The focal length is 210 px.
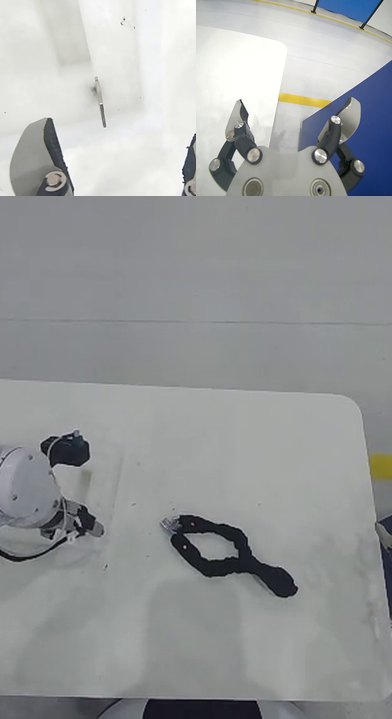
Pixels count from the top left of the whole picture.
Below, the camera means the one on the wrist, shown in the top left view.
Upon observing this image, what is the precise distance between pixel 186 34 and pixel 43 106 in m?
0.133

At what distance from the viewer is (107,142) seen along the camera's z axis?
229 mm

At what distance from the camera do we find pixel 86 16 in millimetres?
160

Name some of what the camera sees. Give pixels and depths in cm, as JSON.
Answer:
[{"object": "key", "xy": [98, 95], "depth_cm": 18.6}, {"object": "white tray", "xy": [70, 12], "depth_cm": 15.2}]

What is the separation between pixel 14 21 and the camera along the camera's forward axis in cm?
15.6

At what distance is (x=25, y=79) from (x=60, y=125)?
0.191 feet

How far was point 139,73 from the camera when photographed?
18.8cm

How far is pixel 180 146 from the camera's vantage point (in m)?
0.239

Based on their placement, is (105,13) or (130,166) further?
(130,166)

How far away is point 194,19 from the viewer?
16.7 cm

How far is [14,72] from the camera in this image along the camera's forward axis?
0.570ft

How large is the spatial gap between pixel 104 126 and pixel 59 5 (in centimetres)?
11.2

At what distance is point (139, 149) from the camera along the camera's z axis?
0.238 m

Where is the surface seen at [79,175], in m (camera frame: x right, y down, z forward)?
(-0.023, 0.095, 0.256)

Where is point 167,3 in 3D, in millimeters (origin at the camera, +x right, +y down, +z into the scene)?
(50, -69, 161)

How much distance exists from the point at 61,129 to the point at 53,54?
7.9 cm
